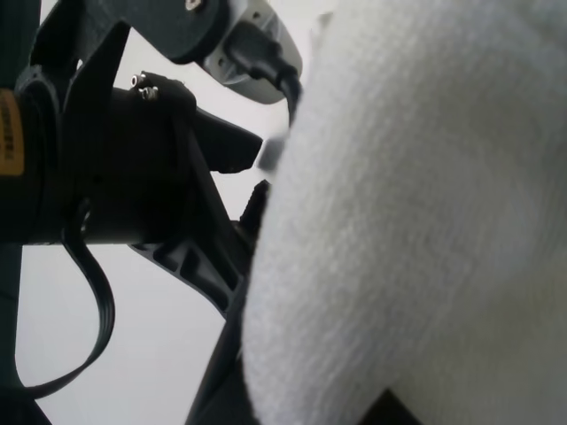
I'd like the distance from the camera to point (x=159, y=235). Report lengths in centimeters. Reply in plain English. From the lens, point (x=159, y=235) is about 21.8 cm away.
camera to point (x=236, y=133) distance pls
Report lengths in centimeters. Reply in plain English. Point (x=236, y=133) has a depth from the camera of 27.5 cm.
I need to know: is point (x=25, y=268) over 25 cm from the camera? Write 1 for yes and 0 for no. 1
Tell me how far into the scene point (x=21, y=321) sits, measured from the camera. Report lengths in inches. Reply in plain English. The camera sees point (x=21, y=321) at a depth of 25.1 in.
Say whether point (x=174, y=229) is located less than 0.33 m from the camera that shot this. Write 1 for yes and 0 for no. 1
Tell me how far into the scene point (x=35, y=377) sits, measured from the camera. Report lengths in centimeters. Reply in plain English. The z-distance from the camera to point (x=35, y=377) is 60.5 cm.
